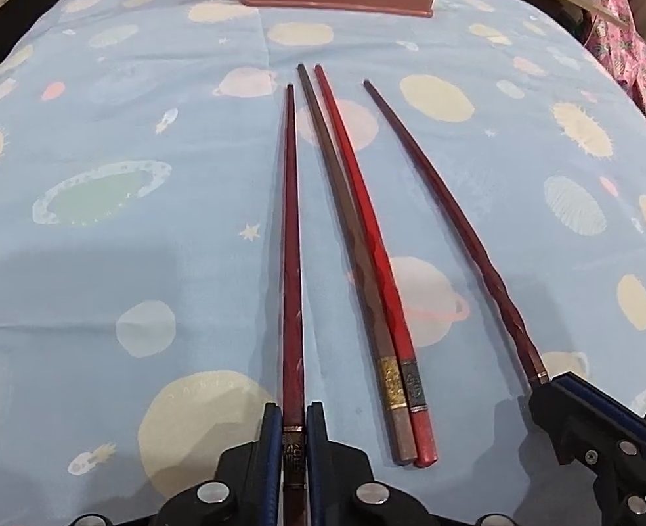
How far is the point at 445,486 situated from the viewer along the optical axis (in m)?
0.126

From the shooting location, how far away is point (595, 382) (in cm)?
15.5

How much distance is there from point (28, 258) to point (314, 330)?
0.138 m

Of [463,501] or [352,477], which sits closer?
[352,477]

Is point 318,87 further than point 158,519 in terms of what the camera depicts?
Yes

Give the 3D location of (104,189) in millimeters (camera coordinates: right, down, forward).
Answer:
(-107, -39, 178)

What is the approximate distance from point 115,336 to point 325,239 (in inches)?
3.80

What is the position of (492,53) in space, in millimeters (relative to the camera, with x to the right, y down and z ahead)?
(156, -195, 312)

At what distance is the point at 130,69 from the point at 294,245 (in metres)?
0.190

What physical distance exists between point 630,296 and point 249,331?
0.212 metres

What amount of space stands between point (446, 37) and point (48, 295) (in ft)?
1.174

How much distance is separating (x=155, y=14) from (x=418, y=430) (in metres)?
0.375

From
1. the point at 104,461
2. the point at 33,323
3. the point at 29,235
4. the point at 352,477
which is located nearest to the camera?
the point at 352,477

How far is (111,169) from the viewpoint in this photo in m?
0.185

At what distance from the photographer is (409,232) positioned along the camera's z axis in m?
0.184

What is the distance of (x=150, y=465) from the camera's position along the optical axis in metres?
0.117

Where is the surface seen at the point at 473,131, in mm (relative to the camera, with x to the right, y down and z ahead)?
(96, -85, 236)

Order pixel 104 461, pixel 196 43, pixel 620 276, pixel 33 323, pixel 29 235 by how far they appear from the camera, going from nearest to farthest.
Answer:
pixel 104 461, pixel 33 323, pixel 29 235, pixel 620 276, pixel 196 43

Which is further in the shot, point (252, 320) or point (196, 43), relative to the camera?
point (196, 43)

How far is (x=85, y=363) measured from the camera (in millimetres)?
133

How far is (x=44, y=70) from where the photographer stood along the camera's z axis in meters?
0.239

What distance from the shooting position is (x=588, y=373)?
0.158 metres

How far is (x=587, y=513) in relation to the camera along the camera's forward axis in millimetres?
121
